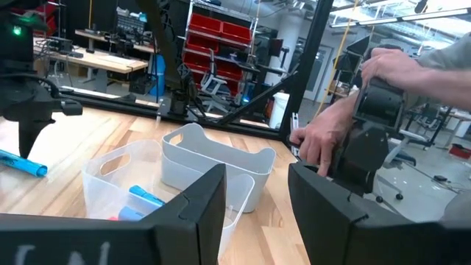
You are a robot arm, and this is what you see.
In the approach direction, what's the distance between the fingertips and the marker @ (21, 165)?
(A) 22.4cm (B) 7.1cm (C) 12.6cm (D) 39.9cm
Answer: (A)
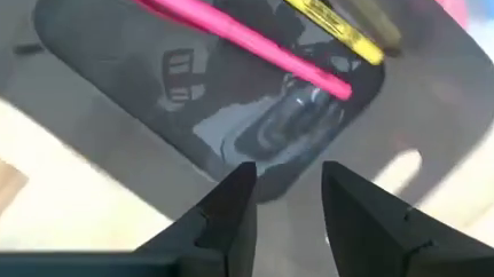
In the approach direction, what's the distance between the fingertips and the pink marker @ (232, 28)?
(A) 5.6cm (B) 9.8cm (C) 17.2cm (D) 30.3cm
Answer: (B)
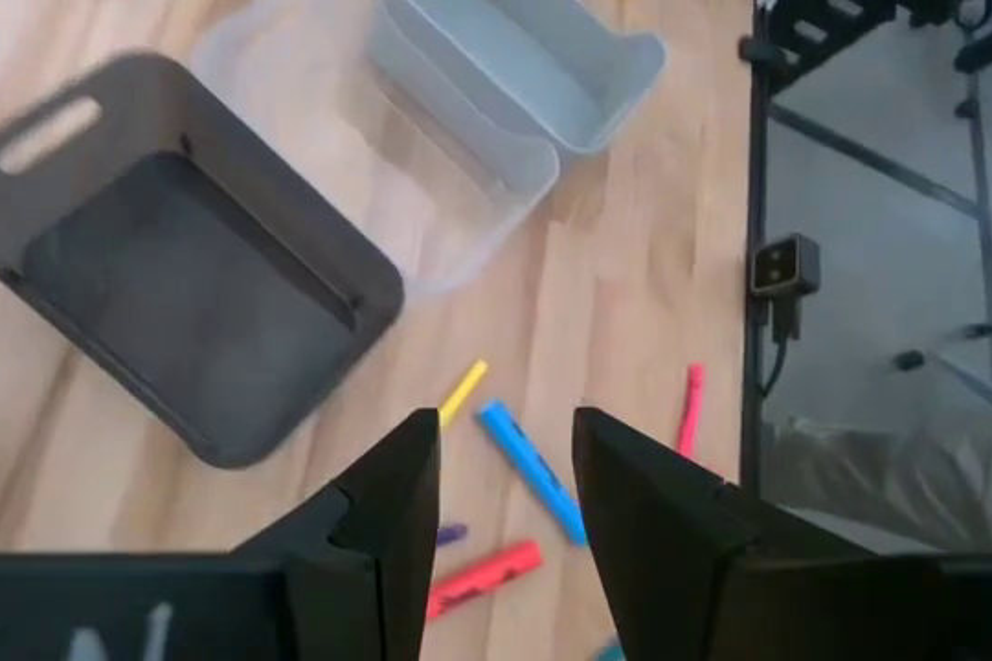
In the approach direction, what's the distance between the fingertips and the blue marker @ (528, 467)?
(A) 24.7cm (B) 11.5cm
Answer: (A)
